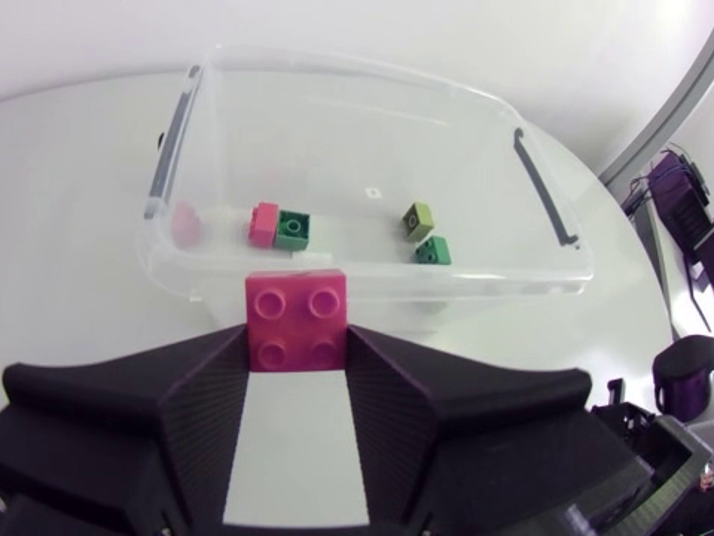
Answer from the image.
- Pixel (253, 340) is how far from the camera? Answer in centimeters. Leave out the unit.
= 10.2
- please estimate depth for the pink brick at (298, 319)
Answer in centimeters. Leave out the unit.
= 10.5
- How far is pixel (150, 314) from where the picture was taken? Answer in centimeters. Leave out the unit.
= 25.5
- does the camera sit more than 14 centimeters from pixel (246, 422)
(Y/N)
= Y.
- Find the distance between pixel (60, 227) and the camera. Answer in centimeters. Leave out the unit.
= 25.0
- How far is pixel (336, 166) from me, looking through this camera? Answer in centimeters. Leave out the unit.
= 30.4
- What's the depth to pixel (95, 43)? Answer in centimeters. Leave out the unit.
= 30.4
